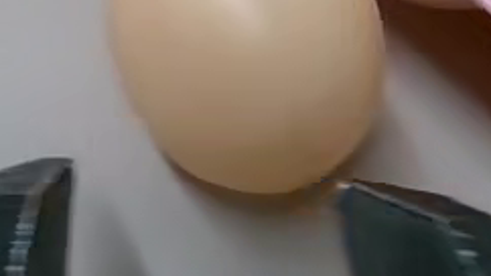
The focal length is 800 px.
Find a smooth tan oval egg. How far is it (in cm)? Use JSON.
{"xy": [244, 31], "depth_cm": 10.0}
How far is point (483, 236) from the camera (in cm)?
8.0
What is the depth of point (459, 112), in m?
0.134
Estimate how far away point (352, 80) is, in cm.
10.5
